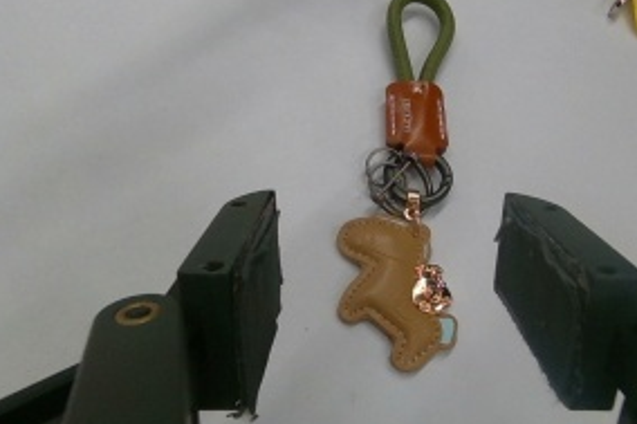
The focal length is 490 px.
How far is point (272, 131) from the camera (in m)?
0.20
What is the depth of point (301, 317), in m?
0.17
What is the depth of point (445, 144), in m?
0.20
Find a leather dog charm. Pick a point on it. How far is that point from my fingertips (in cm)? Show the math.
Where the fingertips would meet: pixel (380, 217), depth ≈ 10.8 cm
Leather dog charm: pixel (395, 297), depth ≈ 17.0 cm
Ahead = object depth - fingertip depth = 17.0 - 10.8 = 6.2 cm
Right of the fingertips ≈ 0.8 cm
Down from the fingertips ≈ 2.5 cm
Total distance = sqrt(ahead^2 + right^2 + down^2) = sqrt(6.2^2 + 0.8^2 + 2.5^2) = 6.7 cm
